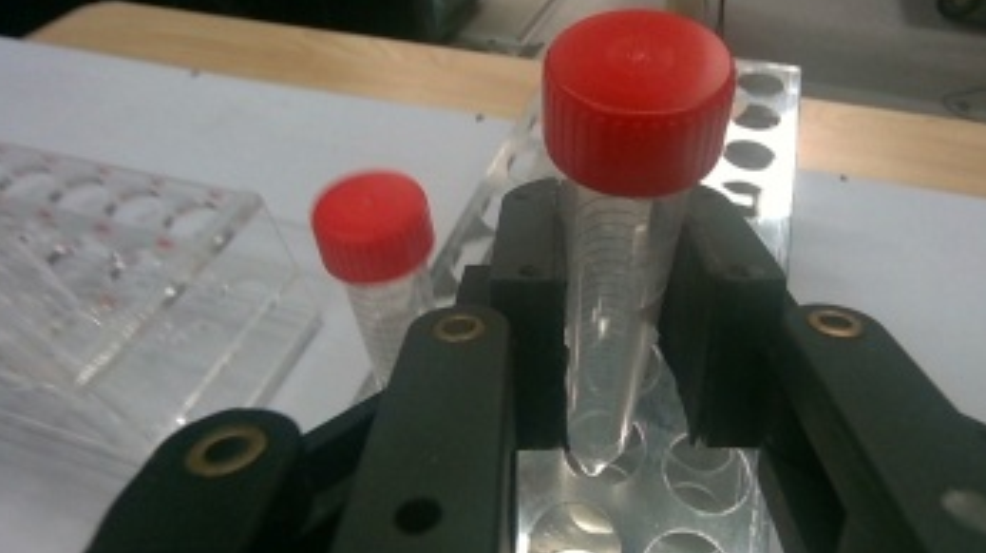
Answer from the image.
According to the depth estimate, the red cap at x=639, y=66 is 0.062 meters from the camera.
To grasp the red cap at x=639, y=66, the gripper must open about 0.019 meters.
